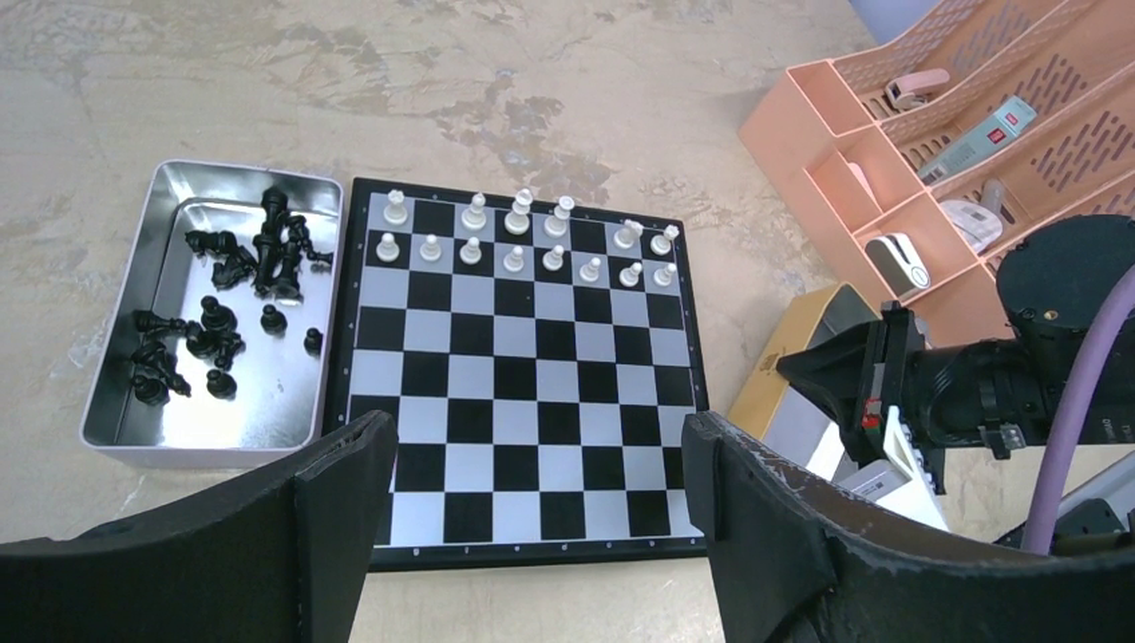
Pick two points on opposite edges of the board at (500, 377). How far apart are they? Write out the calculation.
Actual size ≈ 27.7 cm
Edges: (329, 373), (704, 383)
Size in pixels = √((704 − 329)² + (383 − 373)²) = 375 px
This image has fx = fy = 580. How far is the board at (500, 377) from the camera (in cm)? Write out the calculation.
Distance = focal length × actual size ÷ size in pixels = 580 × 27.7 ÷ 375 = 42.8 cm
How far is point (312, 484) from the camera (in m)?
0.10
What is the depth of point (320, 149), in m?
0.46
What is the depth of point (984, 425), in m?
0.29
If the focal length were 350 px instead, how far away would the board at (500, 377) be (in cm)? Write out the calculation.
Distance = focal length × actual size ÷ size in pixels = 350 × 27.7 ÷ 375 = 25.9 cm
